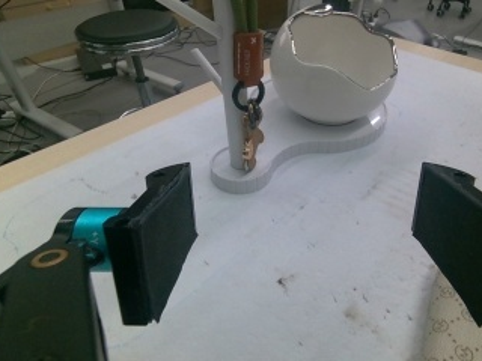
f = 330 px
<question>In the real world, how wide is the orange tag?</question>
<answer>2.0 cm</answer>
